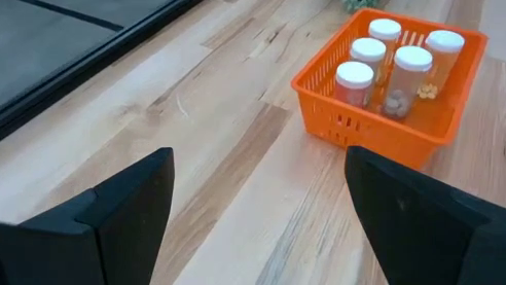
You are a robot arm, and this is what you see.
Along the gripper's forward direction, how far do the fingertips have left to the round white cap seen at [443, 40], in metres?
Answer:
around 0.178 metres
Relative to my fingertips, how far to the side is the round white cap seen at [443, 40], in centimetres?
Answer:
right by 16.3 centimetres
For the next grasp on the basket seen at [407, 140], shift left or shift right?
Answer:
right
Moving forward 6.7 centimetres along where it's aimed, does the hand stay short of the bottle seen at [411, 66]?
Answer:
yes
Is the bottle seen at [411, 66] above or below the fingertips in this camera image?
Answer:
above
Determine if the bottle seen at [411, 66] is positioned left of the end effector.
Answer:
no
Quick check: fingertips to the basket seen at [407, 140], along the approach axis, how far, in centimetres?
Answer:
around 10.0 centimetres
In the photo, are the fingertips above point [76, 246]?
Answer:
yes
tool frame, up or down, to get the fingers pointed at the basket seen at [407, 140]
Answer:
down
